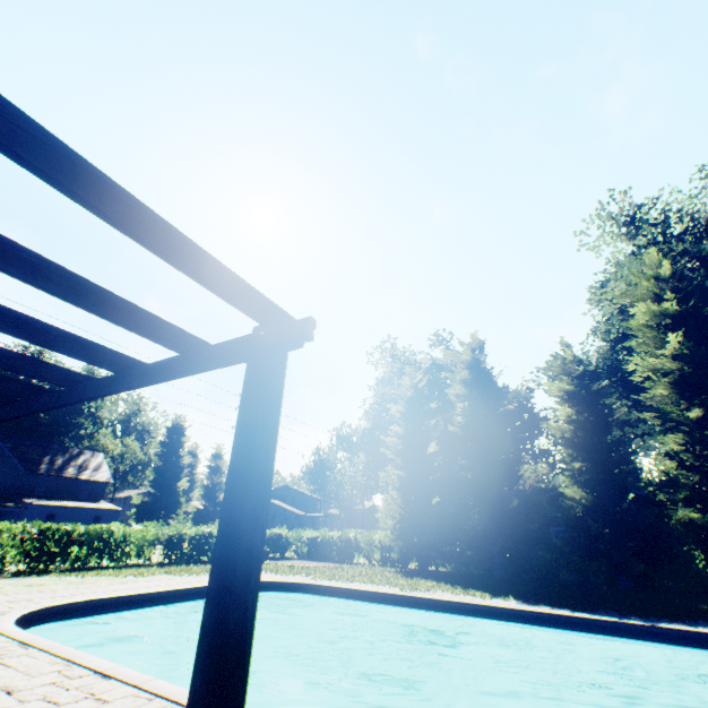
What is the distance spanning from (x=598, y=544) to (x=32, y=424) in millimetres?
68083

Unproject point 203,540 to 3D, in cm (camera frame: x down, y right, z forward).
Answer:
(1134, -920, 2191)

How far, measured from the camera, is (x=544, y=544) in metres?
18.8

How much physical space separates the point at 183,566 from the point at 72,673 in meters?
15.3

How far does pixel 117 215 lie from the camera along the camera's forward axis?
1.42m

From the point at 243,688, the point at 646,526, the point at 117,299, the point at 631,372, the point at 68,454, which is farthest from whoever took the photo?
the point at 68,454

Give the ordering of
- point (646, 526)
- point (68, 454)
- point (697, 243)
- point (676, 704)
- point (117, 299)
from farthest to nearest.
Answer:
point (68, 454) → point (697, 243) → point (646, 526) → point (676, 704) → point (117, 299)

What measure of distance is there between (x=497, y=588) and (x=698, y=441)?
36.4ft

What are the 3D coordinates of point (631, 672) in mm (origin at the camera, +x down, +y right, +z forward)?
(8230, 7160, 9409)

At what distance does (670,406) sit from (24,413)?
901 inches

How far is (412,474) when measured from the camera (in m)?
22.7

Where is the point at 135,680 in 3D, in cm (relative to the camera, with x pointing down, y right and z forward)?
(443, -297, 487)

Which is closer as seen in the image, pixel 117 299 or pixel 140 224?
pixel 140 224

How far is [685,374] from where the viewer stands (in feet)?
55.3

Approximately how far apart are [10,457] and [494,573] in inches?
2071

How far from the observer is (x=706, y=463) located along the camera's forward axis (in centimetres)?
1592

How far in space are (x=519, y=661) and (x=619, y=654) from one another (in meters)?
2.58

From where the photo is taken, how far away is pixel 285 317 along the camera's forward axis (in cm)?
226

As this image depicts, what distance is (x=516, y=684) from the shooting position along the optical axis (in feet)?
34.1

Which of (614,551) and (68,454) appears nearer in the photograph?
(614,551)

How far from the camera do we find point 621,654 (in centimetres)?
962

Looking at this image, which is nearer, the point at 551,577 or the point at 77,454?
the point at 551,577

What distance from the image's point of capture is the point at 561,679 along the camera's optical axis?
9.98 m
